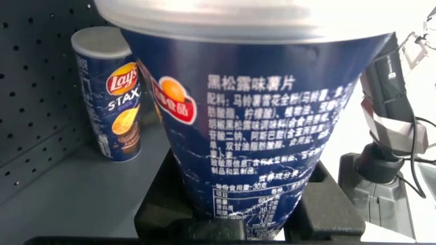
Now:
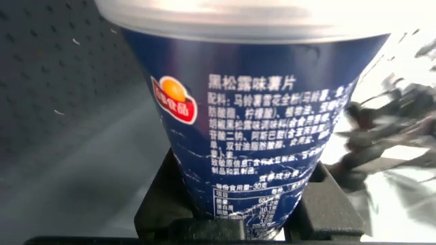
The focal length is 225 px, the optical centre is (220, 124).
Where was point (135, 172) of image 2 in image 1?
[148, 167]
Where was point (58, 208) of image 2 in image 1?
[71, 205]
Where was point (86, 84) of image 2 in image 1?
hidden
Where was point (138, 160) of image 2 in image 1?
[151, 154]
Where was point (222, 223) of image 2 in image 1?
on the gripper
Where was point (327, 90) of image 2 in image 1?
on the gripper
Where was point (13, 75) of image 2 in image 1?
[15, 68]
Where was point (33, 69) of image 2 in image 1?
[36, 62]
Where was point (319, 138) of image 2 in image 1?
on the gripper
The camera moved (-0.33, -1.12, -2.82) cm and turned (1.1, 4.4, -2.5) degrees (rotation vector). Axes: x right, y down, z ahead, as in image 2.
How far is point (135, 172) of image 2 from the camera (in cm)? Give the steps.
Match in image 1: (148, 167)
Lens distortion: small
Without the rotation = (148, 167) rotated by (-1.1, -4.4, 2.5) degrees = (126, 169)
Disparity in x = 126 - 135 = -9 px, too small to triangulate
Depth ~ 39.9 cm
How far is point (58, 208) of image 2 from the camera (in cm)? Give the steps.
Match in image 1: (71, 205)
Lens distortion: small
Without the rotation = (71, 205) rotated by (-1.1, -4.4, 2.5) degrees = (40, 207)
Disparity in x = 40 - 58 = -18 px
Pixels from centre = 40 - 220 = -180 px
Depth = (focal length * move right - pixels from centre * move ahead) / disparity = (225 * (-0.33) - (-180) * (-2.82)) / (-18) = (-74.25 - 507.6) / (-18) = -581.85 / (-18) = 32.3 cm
